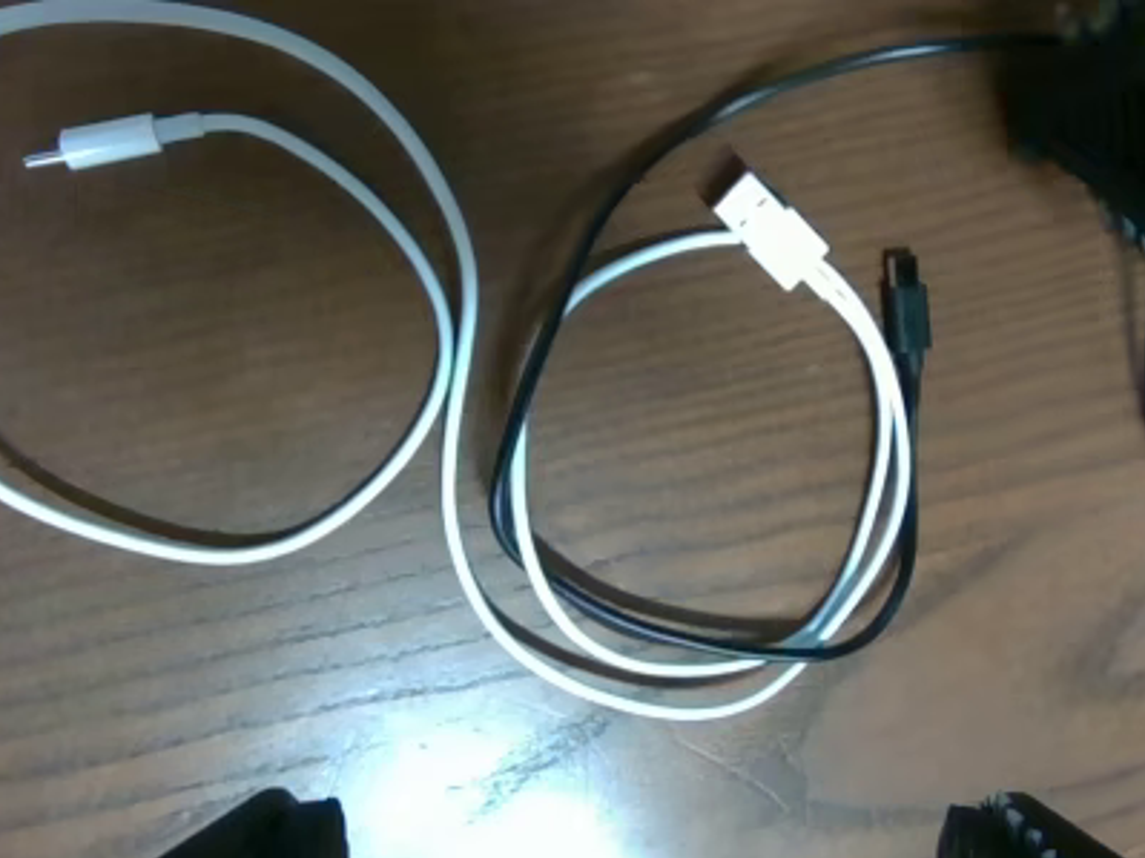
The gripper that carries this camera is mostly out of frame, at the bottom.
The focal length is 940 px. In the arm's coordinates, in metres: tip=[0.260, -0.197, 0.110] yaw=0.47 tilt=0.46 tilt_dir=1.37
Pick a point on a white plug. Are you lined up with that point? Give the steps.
White plug: at (127, 139)
Going straight down, the gripper lands at: (488, 616)
Error right in the image ≈ -0.068 m
Error up in the image ≈ 0.095 m
Image right, in the arm's axes = (cos(yaw), sin(yaw)) = (cos(0.47), sin(0.47)) = (0.892, 0.453)
Image up, in the arm's axes = (-sin(yaw), cos(yaw)) = (-0.453, 0.892)
Move = error right × image right + error up × image up = -0.068 × (0.892, 0.453) + 0.095 × (-0.453, 0.892) = (-0.104, 0.054) m
Goal = tip + move = (0.260, -0.197) + (-0.104, 0.054) = (0.156, -0.143) m
Distance to move = √((-0.104)² + 0.054²) = 0.117 m
Lined up (within 0.02 m)? 0.117 ≥ 0.02, so no
